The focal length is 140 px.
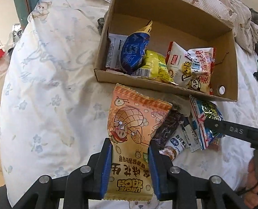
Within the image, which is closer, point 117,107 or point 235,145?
point 117,107

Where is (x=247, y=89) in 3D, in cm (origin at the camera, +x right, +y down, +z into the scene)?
(43.8, -5.9, 37.2)

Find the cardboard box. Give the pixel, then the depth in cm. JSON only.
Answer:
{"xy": [228, 69], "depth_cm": 25.8}

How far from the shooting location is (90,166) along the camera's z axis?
0.081 meters

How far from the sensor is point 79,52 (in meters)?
0.287

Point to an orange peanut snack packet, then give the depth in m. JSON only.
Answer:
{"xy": [131, 130], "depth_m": 0.115}

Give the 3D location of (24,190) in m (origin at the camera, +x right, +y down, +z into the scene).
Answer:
(-0.175, 0.142, 0.147)

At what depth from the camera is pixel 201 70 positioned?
232mm

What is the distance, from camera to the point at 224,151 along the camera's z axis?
0.263 m

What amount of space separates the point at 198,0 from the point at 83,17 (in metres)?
0.427

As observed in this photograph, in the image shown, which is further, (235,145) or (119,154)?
(235,145)

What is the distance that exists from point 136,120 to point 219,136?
0.220 meters

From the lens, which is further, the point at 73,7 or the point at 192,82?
the point at 73,7

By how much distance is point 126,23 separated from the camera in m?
0.286

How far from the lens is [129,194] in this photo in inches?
3.80

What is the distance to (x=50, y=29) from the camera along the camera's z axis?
296mm

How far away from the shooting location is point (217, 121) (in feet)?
0.624

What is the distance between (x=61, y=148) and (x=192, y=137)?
9.68 inches
